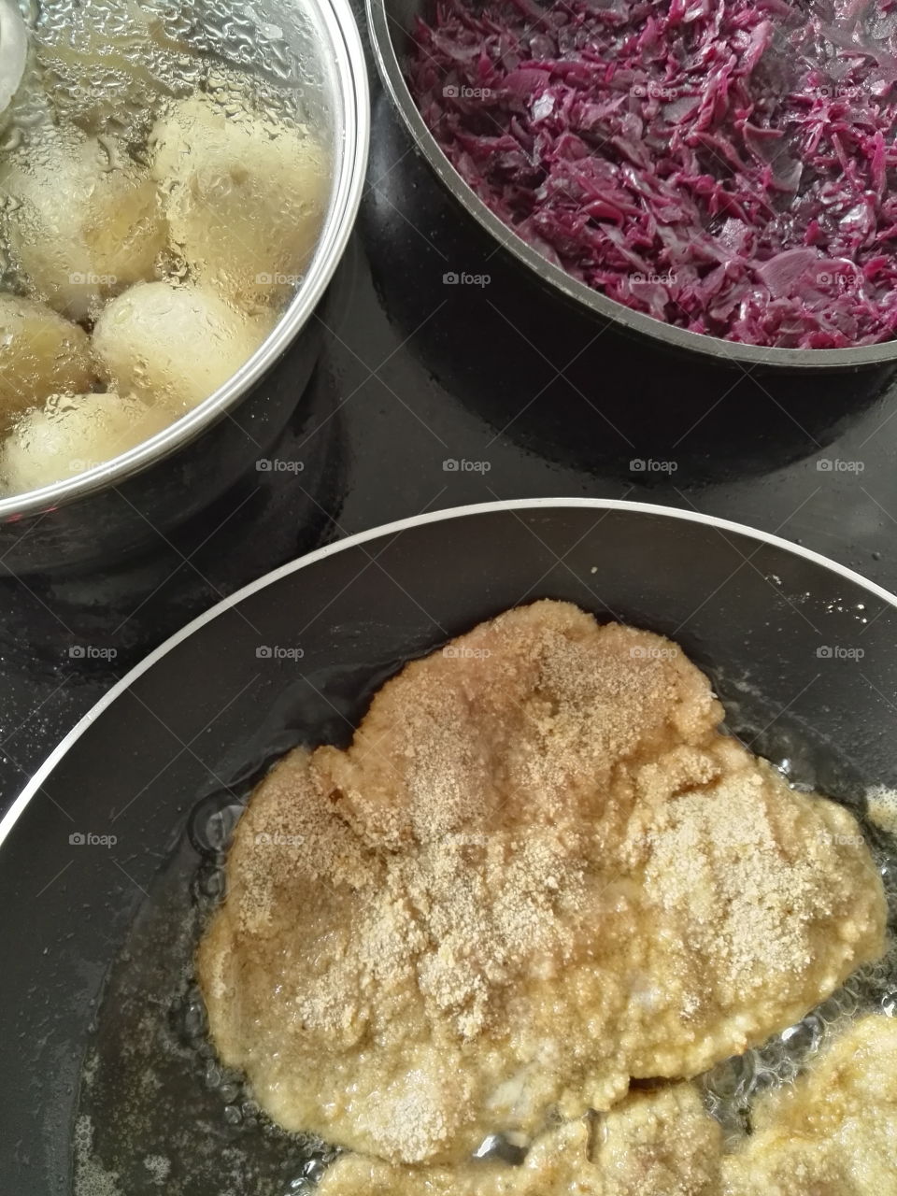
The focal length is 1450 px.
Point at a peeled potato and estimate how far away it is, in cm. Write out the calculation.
Position in the image: (240, 197)
Opposite edges: (191, 97), (289, 295)
Span in the image = sqrt((289 - 191)^2 + (295 - 97)^2) = 221 px
Physical span: about 6.5 cm
Depth = focal length * physical span / span in the image = 1450 * 6.5 / 221 = 42.6 cm
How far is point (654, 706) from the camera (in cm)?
48.7
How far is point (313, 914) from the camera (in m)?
0.463
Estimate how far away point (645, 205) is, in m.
0.497
